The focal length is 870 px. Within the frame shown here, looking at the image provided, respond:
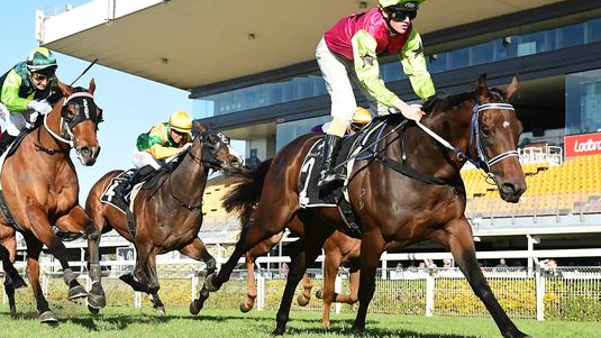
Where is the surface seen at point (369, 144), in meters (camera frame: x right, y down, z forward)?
(0.49, -0.18, 6.18)

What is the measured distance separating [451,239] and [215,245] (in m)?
16.6

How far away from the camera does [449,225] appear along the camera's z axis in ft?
18.7

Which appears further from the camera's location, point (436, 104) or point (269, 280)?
point (269, 280)

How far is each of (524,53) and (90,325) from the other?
20.5m

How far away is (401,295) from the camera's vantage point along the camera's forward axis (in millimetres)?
12959

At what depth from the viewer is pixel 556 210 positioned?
1932cm

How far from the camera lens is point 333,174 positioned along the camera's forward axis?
6.25 meters

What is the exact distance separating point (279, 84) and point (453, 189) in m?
28.2

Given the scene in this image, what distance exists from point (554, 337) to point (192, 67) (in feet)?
96.0

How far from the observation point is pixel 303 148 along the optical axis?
702cm

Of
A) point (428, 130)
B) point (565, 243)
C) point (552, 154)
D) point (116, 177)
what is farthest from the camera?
point (552, 154)

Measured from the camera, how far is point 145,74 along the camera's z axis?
1448 inches

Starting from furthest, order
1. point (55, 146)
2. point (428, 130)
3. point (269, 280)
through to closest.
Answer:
point (269, 280), point (55, 146), point (428, 130)

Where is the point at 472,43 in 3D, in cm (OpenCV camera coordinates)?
(538, -394, 2724)

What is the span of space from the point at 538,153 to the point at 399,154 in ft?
63.3

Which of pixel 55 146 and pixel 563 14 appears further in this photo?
pixel 563 14

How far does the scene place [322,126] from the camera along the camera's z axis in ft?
27.3

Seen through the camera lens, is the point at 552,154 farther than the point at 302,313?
Yes

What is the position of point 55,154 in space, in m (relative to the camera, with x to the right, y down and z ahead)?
(-2.10, -0.12, 7.40)

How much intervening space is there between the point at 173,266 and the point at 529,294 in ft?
30.2

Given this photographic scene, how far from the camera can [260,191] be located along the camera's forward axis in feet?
27.5

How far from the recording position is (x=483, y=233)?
18495 millimetres
